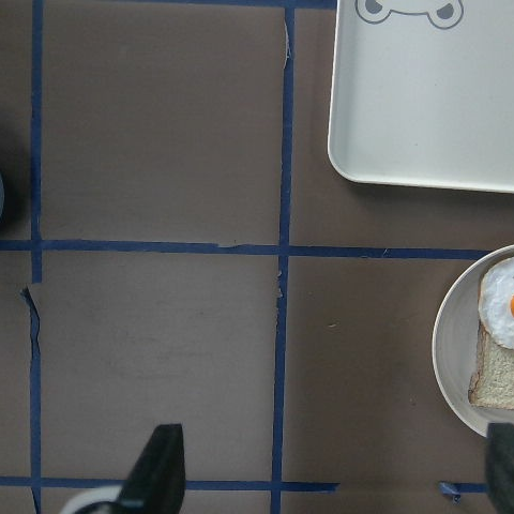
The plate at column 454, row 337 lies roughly 35.7 centimetres from the fingertips.
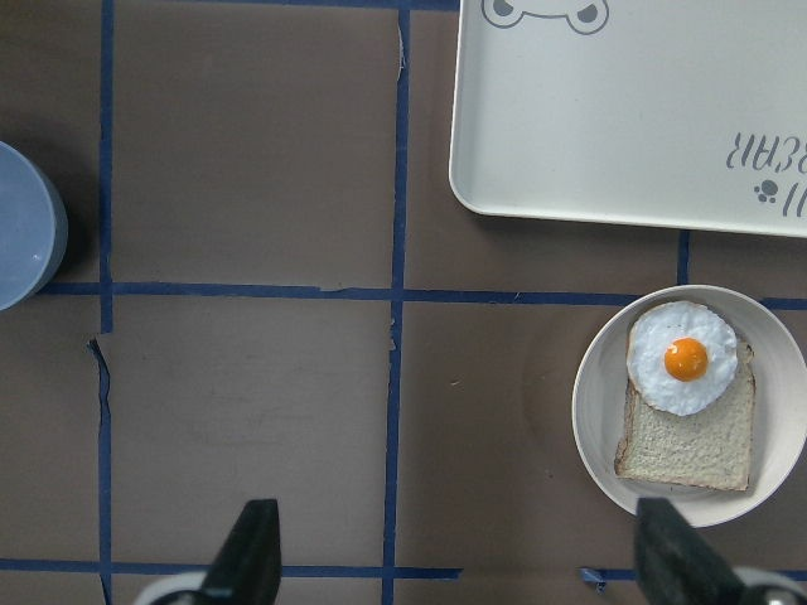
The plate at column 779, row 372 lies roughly 43.2 centimetres from the fingertips.
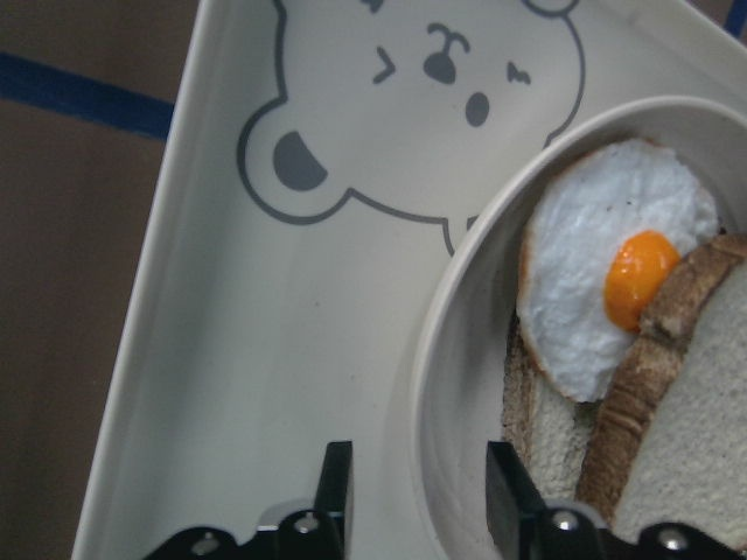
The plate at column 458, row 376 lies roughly 4.7 centimetres from the fingertips.
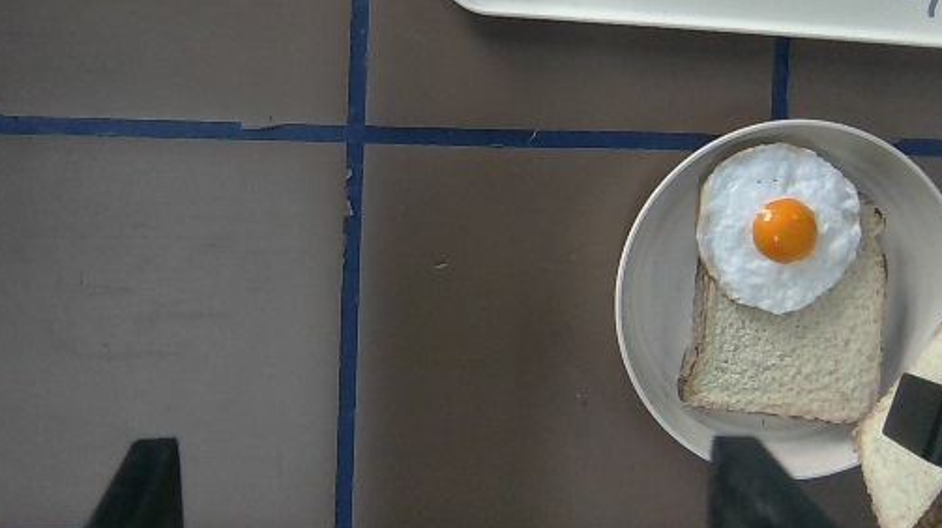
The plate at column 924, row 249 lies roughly 43.2 centimetres from the fingertips.
